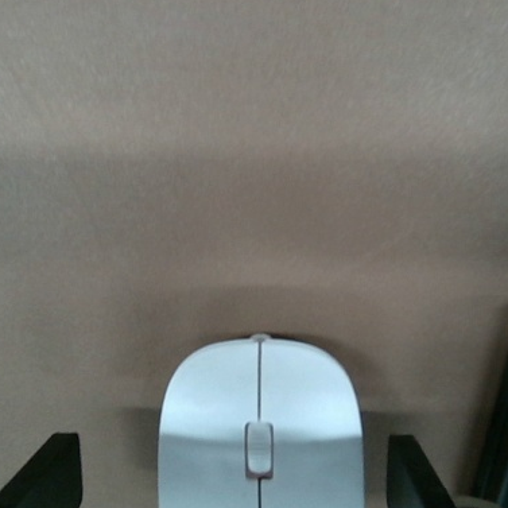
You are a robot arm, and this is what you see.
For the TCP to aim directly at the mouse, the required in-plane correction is 0.9 cm to the right and 1.4 cm up.
